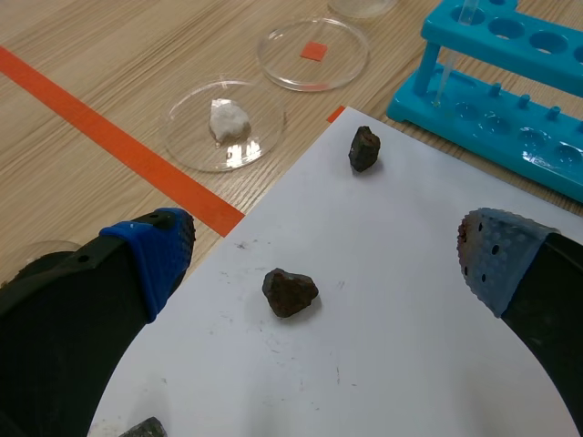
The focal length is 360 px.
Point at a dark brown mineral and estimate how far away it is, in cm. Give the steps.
Location: (290, 291)
Edge pixels: (277, 268), (300, 310)
Apparent size = √((300 − 277)² + (310 − 268)²) = 48 px
Physical size ≈ 2.5 cm
Depth = focal length × physical size / apparent size = 360 × 2.5 / 48 = 18.8 cm
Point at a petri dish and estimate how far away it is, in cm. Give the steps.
Location: (280, 49)
Edge pixels: (259, 61), (368, 48)
Apparent size = √((368 − 259)² + (61 − 48)²) = 110 px
Physical size ≈ 9.2 cm
Depth = focal length × physical size / apparent size = 360 × 9.2 / 110 = 30.1 cm
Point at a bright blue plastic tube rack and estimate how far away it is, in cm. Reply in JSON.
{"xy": [526, 137], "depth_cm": 22.8}
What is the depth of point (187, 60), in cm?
30.6
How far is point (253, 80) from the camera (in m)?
0.288
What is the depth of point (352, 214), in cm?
22.3
